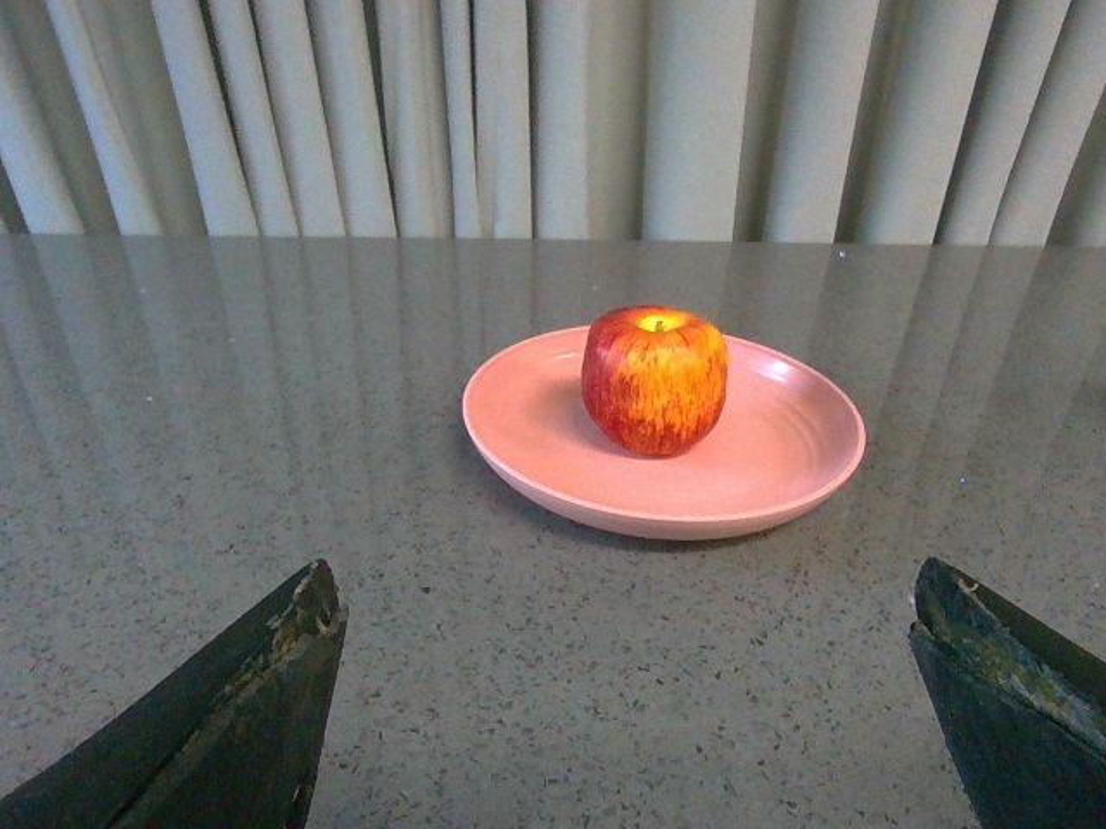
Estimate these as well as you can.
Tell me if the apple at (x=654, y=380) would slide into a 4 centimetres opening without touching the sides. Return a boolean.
False
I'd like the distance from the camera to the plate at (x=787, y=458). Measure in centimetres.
33.8 centimetres.
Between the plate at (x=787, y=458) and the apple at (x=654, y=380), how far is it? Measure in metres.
~0.084 metres
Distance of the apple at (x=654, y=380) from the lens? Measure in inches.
Looks like 12.1 inches.
